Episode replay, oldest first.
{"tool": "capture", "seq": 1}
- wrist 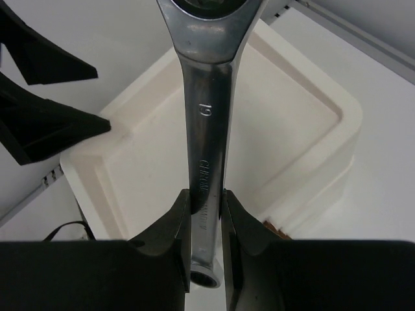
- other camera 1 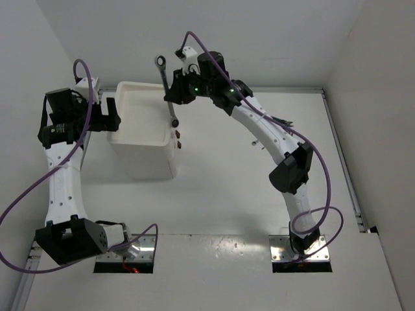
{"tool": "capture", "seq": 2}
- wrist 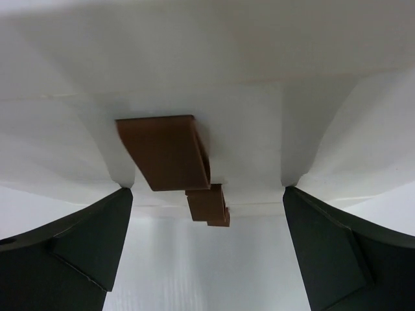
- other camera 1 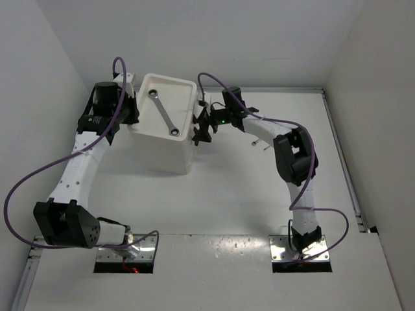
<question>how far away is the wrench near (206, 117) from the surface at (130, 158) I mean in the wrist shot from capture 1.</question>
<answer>22.7 cm</answer>
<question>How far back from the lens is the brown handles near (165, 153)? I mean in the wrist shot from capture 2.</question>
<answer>8.4 cm</answer>
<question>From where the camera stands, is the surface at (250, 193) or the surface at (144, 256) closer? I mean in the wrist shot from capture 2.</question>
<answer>The surface at (250, 193)</answer>
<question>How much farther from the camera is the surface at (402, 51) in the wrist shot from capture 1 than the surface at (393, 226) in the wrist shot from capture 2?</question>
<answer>24.1 cm</answer>
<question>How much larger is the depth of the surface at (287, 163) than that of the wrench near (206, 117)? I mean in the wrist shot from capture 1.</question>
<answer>13.3 cm</answer>
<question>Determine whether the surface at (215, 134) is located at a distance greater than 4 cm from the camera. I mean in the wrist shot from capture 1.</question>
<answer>Yes</answer>
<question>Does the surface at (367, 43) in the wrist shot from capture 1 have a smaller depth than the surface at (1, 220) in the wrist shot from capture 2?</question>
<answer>No</answer>
